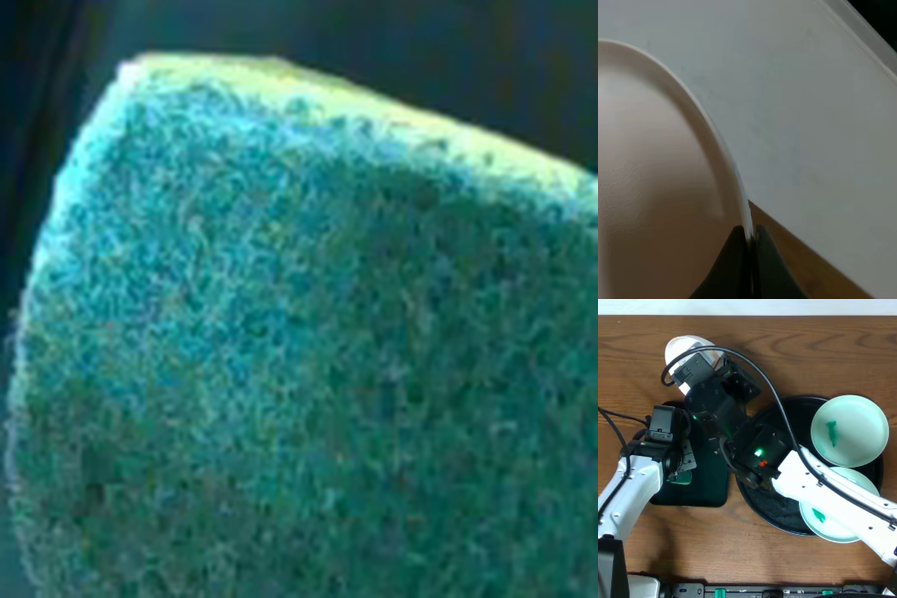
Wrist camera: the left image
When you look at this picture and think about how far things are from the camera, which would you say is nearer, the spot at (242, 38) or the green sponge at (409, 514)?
the green sponge at (409, 514)
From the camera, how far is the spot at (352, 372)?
~80 millimeters
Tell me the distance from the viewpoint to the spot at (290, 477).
~81 millimeters
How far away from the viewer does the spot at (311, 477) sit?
~80 millimeters
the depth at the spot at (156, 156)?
~85 millimeters
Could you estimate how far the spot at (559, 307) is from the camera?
~78 millimeters
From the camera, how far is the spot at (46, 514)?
~88 millimeters
